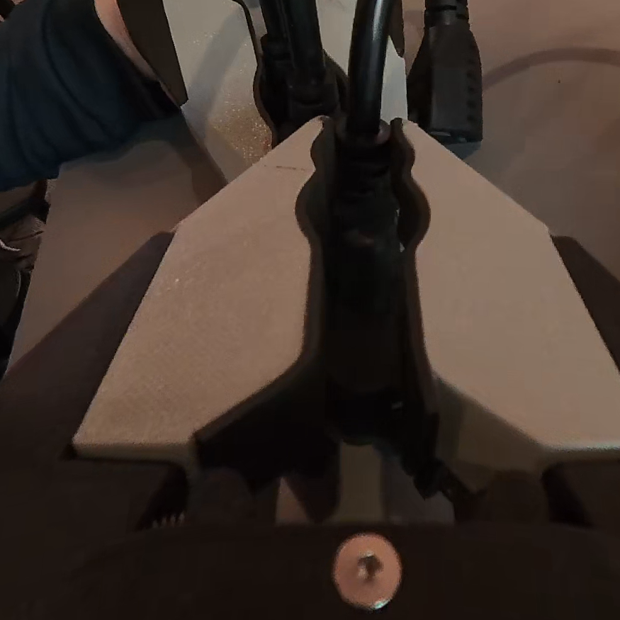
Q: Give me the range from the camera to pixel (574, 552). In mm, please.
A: 55 mm
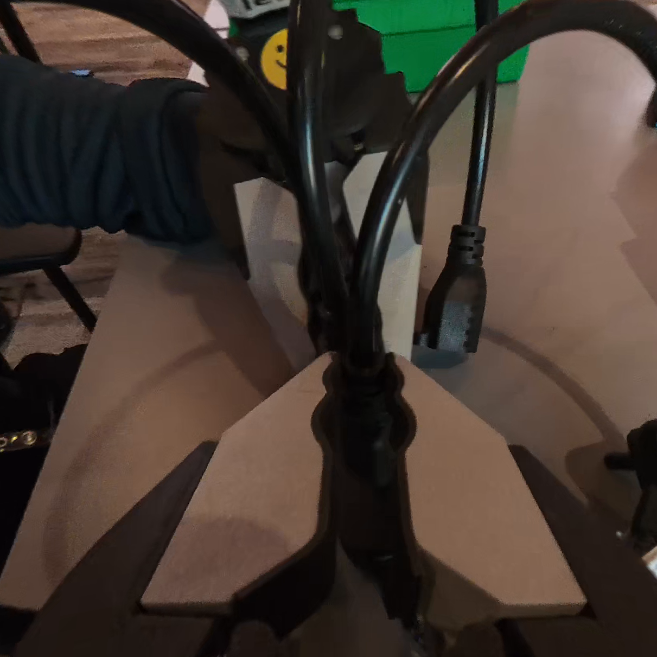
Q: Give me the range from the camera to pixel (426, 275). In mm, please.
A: 287 mm
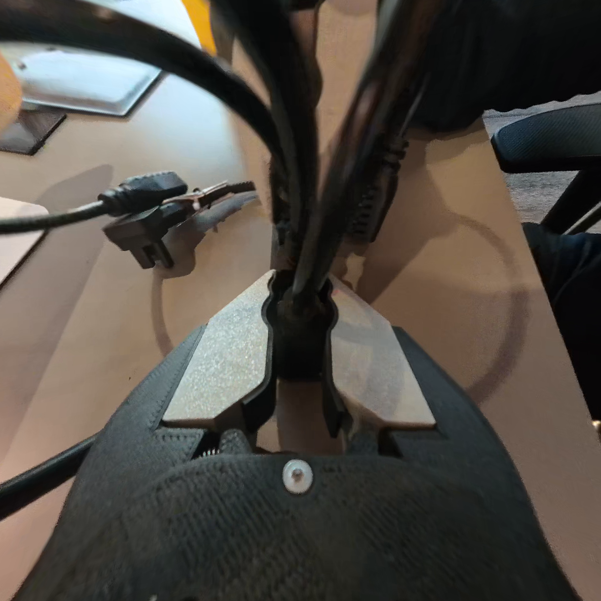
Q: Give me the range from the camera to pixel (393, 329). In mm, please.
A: 93 mm
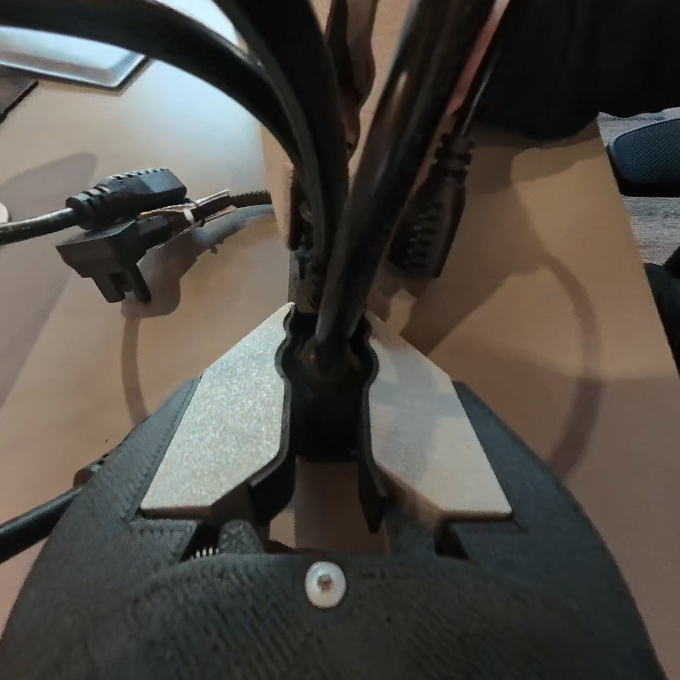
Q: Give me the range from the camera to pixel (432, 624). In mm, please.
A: 46 mm
